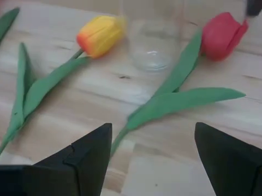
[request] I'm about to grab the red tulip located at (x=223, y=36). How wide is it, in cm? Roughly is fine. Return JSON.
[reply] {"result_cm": 3}
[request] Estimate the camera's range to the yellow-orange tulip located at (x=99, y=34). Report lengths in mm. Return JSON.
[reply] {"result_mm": 162}
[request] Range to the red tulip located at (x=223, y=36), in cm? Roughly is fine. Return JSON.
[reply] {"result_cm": 14}
